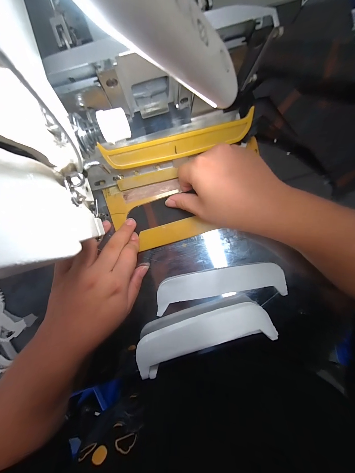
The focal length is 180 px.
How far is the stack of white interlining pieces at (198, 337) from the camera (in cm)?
26.8
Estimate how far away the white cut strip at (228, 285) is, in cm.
28.0
